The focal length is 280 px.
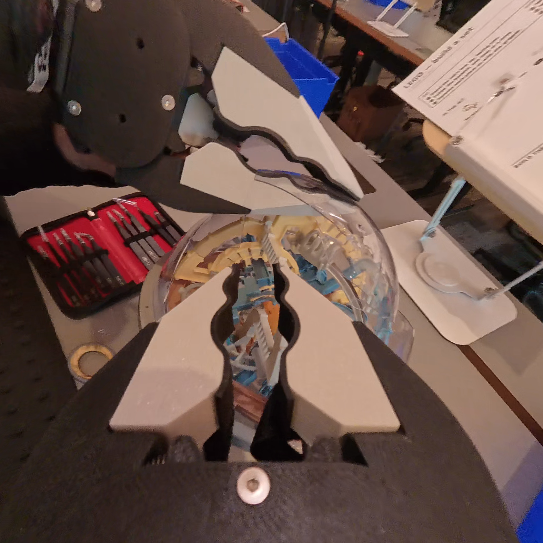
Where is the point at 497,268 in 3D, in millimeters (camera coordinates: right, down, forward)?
(1256, -1, 1649)

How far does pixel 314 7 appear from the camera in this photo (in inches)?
85.58

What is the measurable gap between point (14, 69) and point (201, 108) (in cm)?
9.7

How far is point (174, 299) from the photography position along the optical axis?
0.586ft

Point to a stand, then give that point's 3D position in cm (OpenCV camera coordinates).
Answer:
(460, 313), at (28.4, 6.7, 43.6)

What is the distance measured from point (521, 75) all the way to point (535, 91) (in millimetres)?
30

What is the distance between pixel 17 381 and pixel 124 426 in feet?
0.95

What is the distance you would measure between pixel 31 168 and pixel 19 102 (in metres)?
0.04

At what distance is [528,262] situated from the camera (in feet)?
6.14

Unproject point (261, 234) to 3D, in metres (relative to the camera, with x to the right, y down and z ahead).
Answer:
(-0.008, -0.023, 0.184)

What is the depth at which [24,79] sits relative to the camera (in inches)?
3.14

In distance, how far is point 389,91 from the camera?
240.3cm

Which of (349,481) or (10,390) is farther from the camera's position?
(10,390)

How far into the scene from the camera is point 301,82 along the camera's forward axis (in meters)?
0.60

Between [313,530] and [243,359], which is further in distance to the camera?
[243,359]

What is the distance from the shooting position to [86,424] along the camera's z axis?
0.189 feet

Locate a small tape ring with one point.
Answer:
(90, 359)

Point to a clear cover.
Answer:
(373, 249)

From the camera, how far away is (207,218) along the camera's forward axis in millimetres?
193

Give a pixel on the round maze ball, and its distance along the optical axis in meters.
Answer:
[284, 249], 0.186 meters

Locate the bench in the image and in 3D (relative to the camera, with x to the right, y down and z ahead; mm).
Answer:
[516, 375], at (335, 147, 393)

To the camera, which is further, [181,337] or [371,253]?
[371,253]

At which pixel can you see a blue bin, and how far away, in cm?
(305, 67), 70.9 cm
